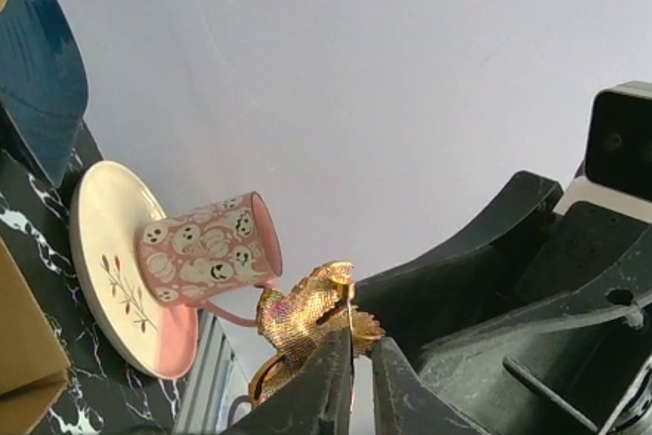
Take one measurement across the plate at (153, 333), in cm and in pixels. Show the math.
True span ~ 19.7 cm
Edge pixels: (95, 165), (164, 377)
Span in the image = sqrt((164 - 95)**2 + (377 - 165)**2) = 223 px
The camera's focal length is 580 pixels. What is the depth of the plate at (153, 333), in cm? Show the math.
Distance = focal length * true span / span in the image = 580 * 19.7 / 223 = 51.2 cm
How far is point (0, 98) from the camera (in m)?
0.36
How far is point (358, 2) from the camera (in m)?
0.58
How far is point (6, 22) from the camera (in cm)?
41.5
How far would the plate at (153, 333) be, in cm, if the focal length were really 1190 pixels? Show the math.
Distance = focal length * true span / span in the image = 1190 * 19.7 / 223 = 105.1 cm
